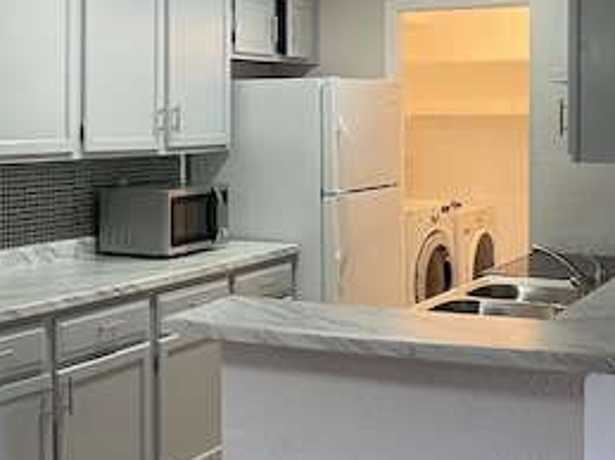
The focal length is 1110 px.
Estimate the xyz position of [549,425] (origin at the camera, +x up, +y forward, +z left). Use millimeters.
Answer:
(-353, 2040, -439)

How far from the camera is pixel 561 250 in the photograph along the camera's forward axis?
4.55m

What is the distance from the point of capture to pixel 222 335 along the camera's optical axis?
2191mm

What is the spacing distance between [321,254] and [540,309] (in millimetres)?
1714

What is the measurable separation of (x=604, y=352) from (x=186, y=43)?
3.01 metres

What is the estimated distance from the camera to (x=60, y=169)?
4416mm

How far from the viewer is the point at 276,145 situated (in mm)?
4890

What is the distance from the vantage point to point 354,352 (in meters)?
2.08

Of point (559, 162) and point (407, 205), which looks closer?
point (559, 162)

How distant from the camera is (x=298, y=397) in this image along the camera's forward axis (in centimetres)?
225

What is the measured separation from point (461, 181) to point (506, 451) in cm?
513

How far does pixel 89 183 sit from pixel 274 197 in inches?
32.3

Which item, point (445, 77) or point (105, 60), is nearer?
point (105, 60)

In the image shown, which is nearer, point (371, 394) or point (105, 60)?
point (371, 394)

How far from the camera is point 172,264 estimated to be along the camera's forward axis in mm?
4269

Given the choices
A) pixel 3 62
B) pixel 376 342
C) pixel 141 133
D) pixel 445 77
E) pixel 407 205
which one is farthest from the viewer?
pixel 445 77

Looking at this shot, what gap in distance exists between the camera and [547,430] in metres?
2.04

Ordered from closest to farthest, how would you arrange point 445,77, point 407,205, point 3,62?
1. point 3,62
2. point 407,205
3. point 445,77

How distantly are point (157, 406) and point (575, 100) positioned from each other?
5.90ft

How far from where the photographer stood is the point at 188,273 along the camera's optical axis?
4079 mm

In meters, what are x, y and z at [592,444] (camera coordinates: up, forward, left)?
(-0.39, 2.07, -0.52)

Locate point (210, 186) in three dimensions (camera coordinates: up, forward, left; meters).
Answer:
(0.19, 4.84, 0.42)

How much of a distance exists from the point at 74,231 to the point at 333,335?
262 cm
